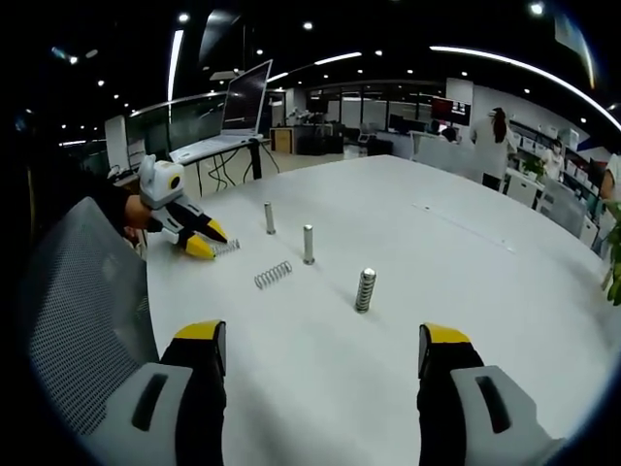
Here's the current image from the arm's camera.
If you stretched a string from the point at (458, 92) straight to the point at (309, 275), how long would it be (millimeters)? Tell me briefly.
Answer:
As the crow flies, the point at (458, 92) to the point at (309, 275) is 6077 millimetres.
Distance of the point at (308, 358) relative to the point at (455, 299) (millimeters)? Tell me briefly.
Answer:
Going straight from the point at (455, 299) to the point at (308, 358) covers 205 millimetres.
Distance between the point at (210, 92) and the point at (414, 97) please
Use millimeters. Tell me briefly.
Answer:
Measured in 3D, the distance from the point at (210, 92) to the point at (414, 97) is 5718 millimetres.
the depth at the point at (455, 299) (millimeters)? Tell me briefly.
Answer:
The point at (455, 299) appears at a camera distance of 226 millimetres.
